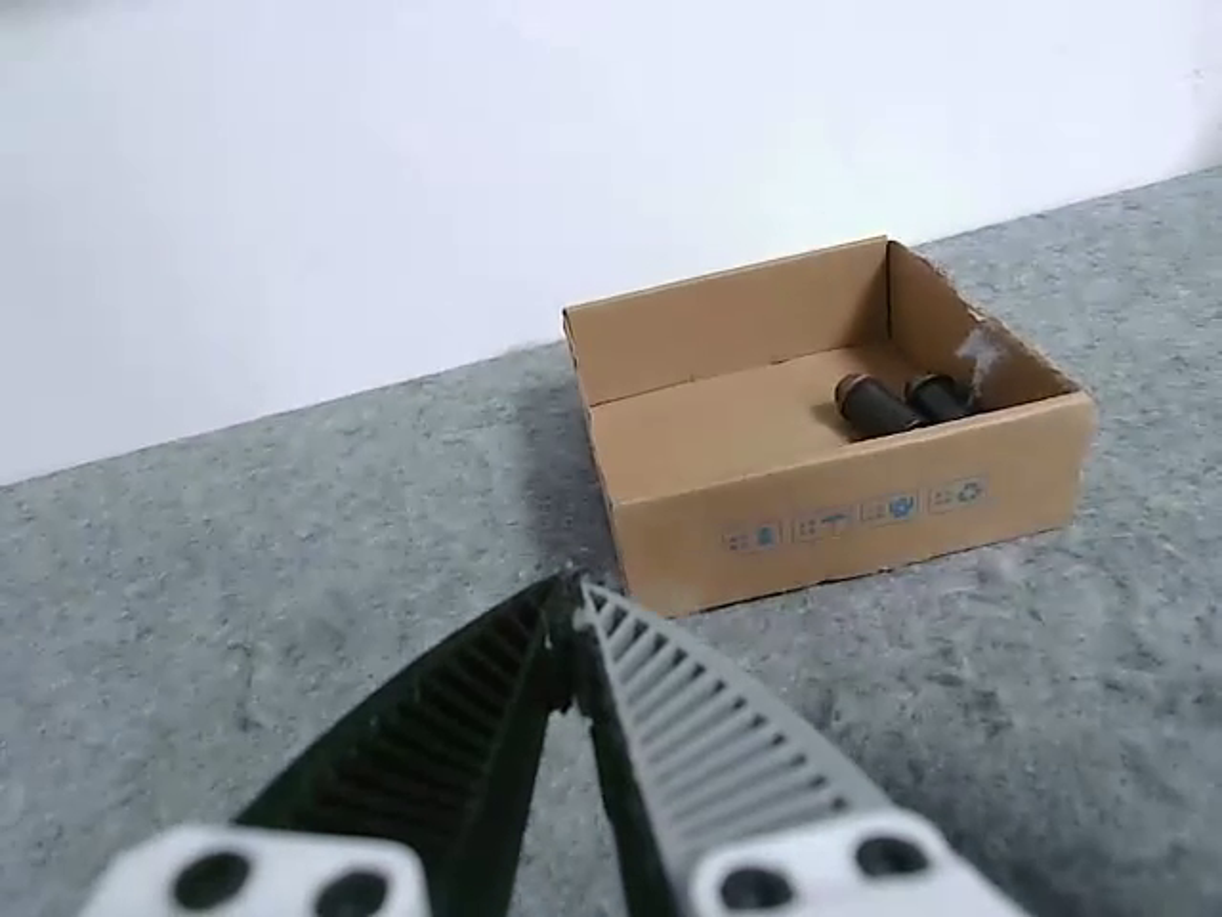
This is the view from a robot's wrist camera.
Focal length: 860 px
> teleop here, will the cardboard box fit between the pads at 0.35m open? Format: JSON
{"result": true}
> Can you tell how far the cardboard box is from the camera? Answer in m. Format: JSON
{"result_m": 0.258}
